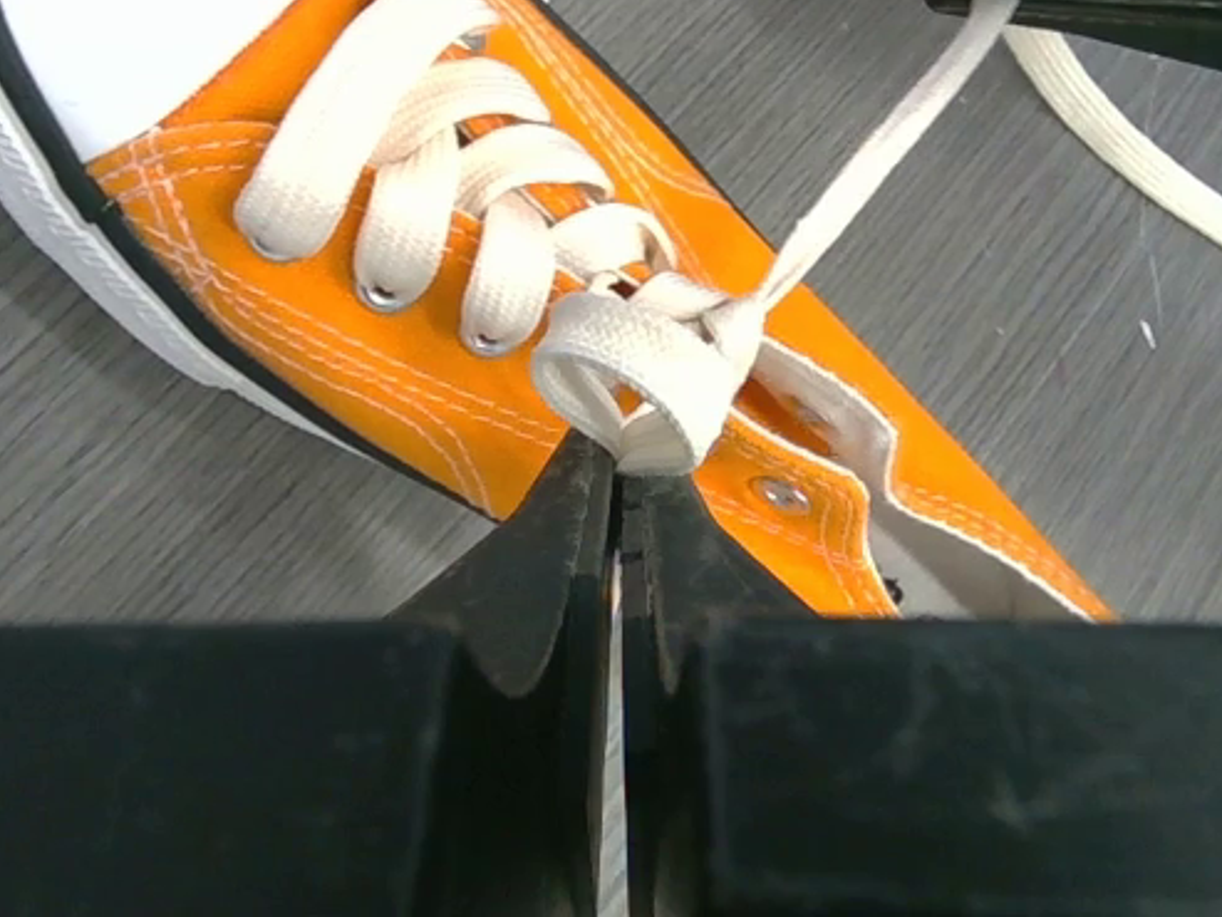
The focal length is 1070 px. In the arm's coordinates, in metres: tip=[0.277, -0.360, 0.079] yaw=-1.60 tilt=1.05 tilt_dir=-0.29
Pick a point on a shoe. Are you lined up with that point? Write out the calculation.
Shoe: pixel (291, 117)
Spot straight below the gripper: (472, 457)
Offset right in the picture ≈ -0.043 m
Offset up in the picture ≈ 0.045 m
Picture right, in the arm's axes = (cos(yaw), sin(yaw)) = (cos(-1.60), sin(-1.60)) = (-0.029, -1.000)
Picture up, in the arm's axes = (-sin(yaw), cos(yaw)) = (1.000, -0.029)
Move = offset right * picture right + offset up * picture up = -0.043 * (-0.029, -1.000) + 0.045 * (1.000, -0.029) = (0.046, 0.042) m
Target = tip + move = (0.277, -0.360) + (0.046, 0.042) = (0.323, -0.318) m
Length of the move = sqrt(0.046^2 + 0.042^2) = 0.062 m
Lined up (within 0.02 m)? 0.062 >= 0.02, so no
